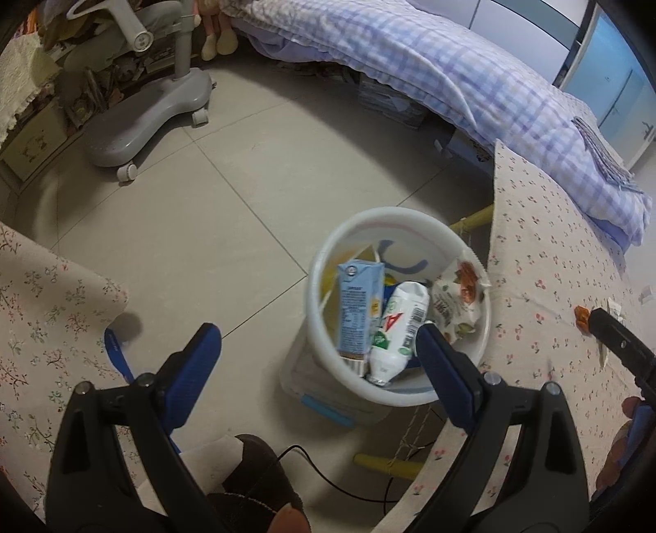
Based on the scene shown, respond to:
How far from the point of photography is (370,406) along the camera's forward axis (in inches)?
12.63

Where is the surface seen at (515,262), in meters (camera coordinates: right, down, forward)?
(0.228, 0.004, 0.228)

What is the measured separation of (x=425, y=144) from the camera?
78.7 centimetres

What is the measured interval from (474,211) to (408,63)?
19.00 inches

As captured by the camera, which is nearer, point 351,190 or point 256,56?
point 351,190

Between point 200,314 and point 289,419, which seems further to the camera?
point 200,314

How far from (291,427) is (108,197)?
810 mm

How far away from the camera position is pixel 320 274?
0.20m

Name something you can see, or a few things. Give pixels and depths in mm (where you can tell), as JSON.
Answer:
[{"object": "snack wrapper", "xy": [455, 304], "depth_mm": 214}, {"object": "white trash bin", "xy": [361, 230], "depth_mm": 245}, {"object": "tiled floor", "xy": [205, 213], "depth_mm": 573}, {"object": "blue drink carton", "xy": [359, 312], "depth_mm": 237}, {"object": "black cable", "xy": [341, 490]}, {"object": "white bottle", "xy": [400, 328], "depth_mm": 243}]

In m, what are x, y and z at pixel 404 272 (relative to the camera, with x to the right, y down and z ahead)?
(0.116, 0.017, 0.328)

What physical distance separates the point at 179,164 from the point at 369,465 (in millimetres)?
878

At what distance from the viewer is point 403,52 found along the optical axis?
1.447ft

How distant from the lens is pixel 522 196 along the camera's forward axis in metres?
0.28

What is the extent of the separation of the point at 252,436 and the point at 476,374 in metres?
0.44

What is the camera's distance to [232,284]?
0.51 m

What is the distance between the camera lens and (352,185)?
0.66m

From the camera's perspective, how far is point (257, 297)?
0.50 metres

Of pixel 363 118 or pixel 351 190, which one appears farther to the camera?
pixel 363 118
